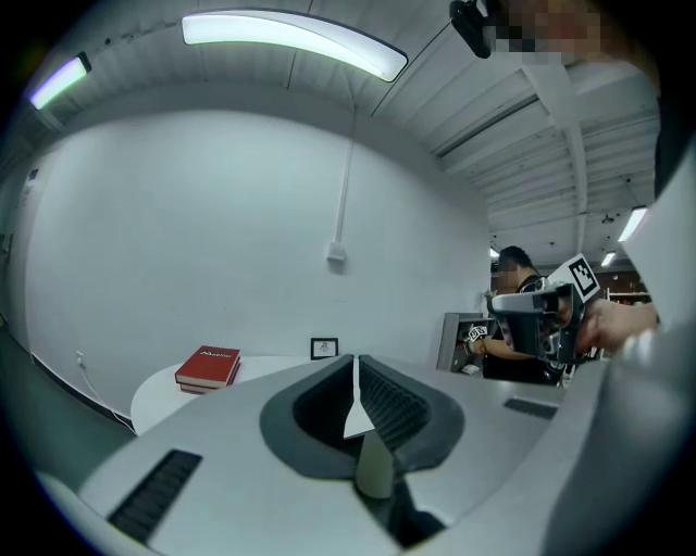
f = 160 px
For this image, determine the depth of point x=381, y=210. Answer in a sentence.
I'd estimate 104.3 cm.
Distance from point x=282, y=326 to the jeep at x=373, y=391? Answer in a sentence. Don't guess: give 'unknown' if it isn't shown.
unknown
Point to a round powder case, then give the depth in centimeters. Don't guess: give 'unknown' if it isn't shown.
unknown
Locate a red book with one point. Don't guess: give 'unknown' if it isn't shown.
x=208, y=368
